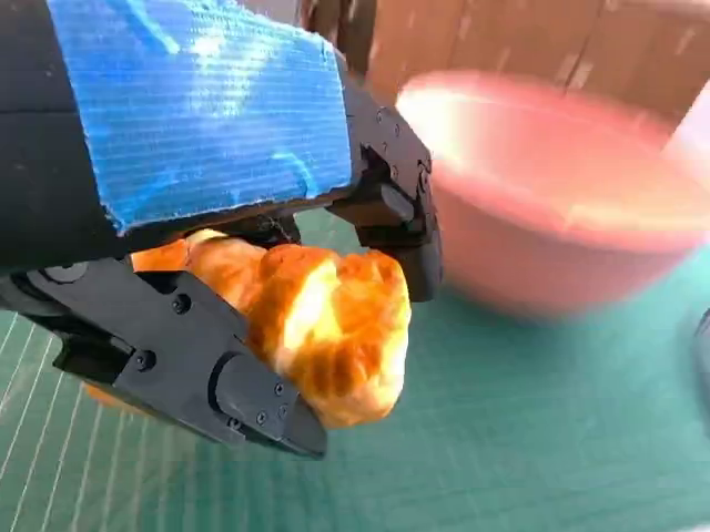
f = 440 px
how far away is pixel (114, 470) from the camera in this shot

17.0cm

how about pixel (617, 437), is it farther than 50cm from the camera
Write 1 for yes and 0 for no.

0

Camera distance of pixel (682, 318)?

30.7cm

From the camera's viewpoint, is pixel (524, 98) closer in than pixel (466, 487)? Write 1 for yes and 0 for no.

0

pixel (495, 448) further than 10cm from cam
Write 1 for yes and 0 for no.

1

